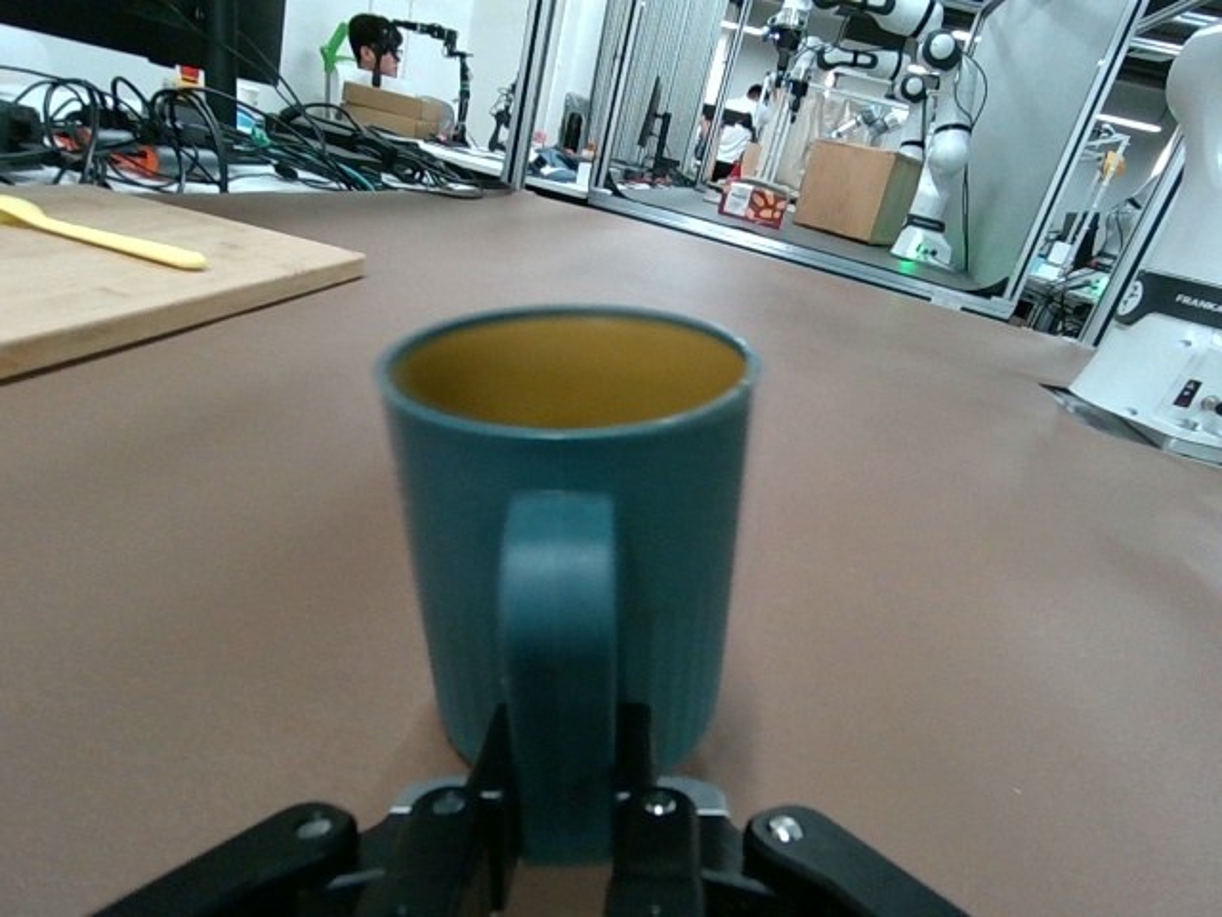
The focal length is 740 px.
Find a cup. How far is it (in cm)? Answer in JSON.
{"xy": [569, 438], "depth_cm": 12.9}
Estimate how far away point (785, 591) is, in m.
0.291
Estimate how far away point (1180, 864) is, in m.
0.204
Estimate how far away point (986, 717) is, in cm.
24.6
